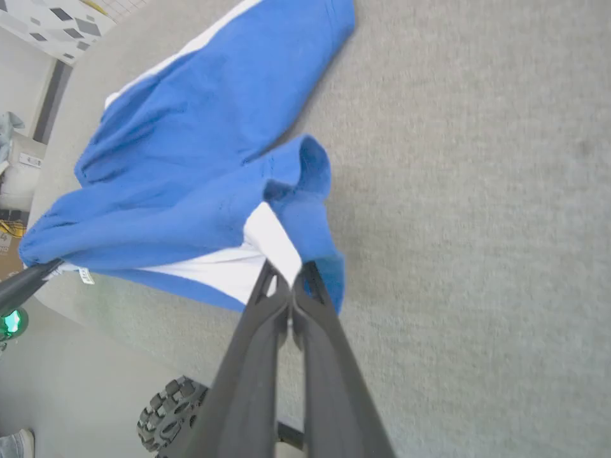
Say the depth of the spot at pixel <599, 297>.
=> 139 millimeters.
The spot at pixel <564, 105> and the spot at pixel <454, 61>: distance?
=> 60 millimeters.
Estimate the distance that separates the spot at pixel <578, 47> and the spot at pixel <379, 103>.
=> 97 millimeters.
Need depth of the spot at pixel <137, 152> from the camera.
=> 303 millimeters.
How far back from the lens is the spot at pixel <564, 105>?
=> 154 millimeters.
Find the distance between the spot at pixel <379, 103> and the camera.
=> 201 millimeters.
Estimate depth: the spot at pixel <454, 61>.
=> 182 millimeters.
